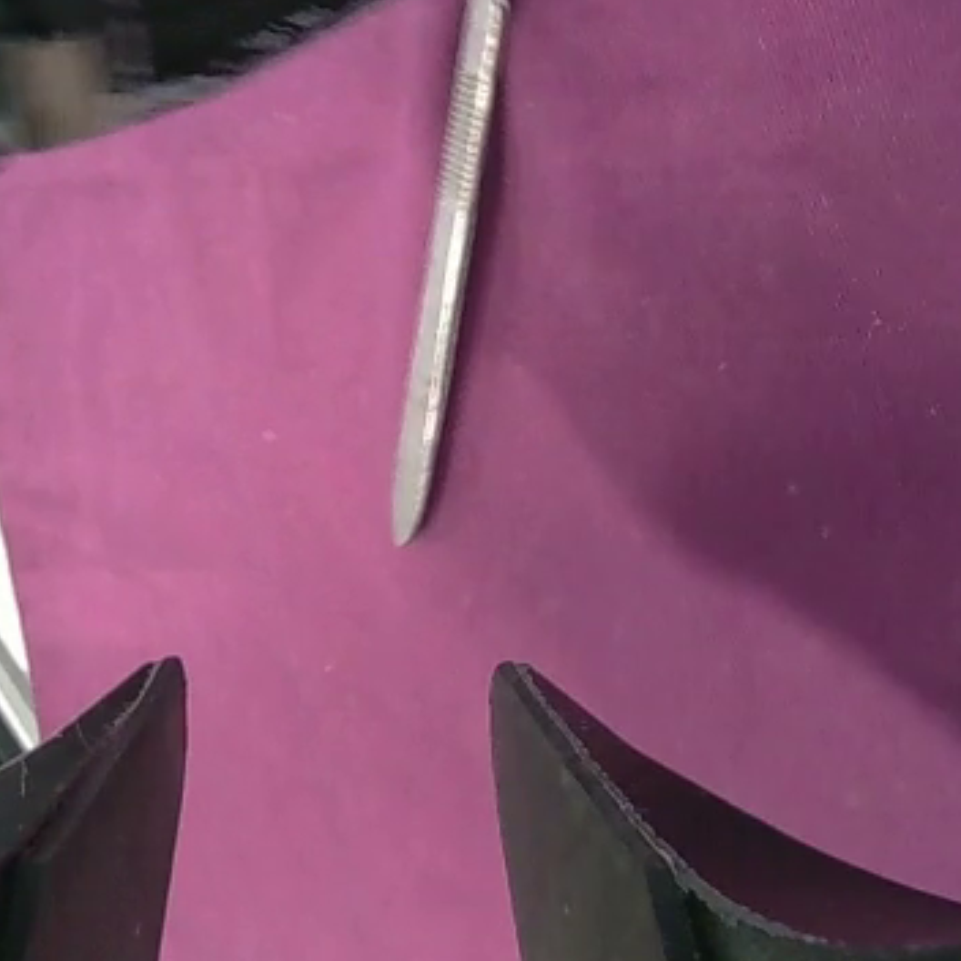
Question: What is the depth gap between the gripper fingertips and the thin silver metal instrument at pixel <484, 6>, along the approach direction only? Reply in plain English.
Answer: To be level with the thin silver metal instrument at pixel <484, 6>, the gripper must still advance 94 millimeters.

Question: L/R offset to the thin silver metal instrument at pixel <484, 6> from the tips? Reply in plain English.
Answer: The side offset from the fingertips to the thin silver metal instrument at pixel <484, 6> works out to 23 millimeters to the right.

